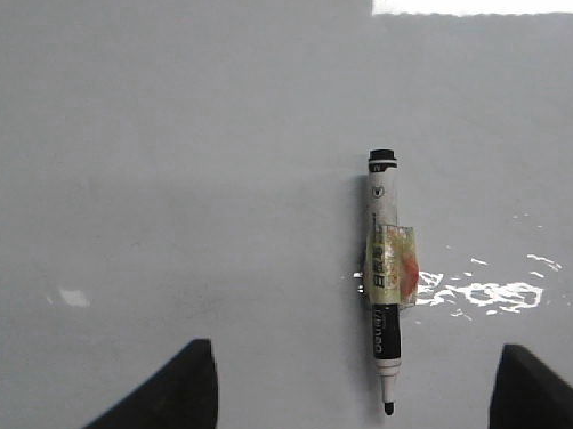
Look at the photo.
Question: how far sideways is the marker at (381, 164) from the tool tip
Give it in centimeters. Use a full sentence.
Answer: Seen from the wrist camera, the marker at (381, 164) is offset from the fingertips by 1.5cm right.

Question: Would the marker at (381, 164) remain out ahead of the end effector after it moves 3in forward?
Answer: Yes

